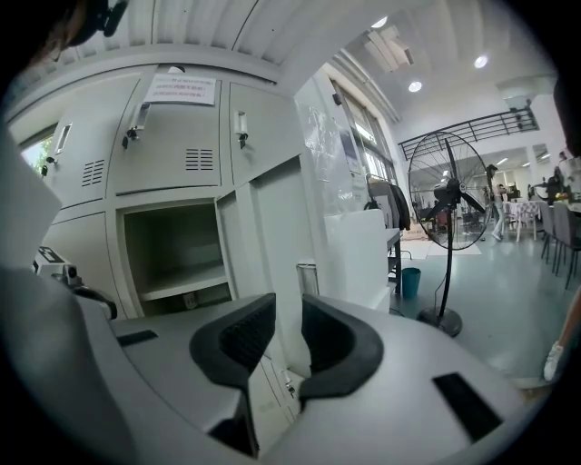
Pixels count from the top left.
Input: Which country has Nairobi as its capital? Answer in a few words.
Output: Kenya
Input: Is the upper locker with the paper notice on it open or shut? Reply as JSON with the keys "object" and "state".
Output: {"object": "upper locker with paper notice", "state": "shut"}
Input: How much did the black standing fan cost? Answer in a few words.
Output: Can't tell from the photo
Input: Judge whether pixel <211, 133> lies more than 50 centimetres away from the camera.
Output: No.
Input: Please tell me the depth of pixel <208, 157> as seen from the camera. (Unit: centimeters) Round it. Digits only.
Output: 30
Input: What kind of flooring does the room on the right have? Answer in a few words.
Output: A smooth, grey-green floor
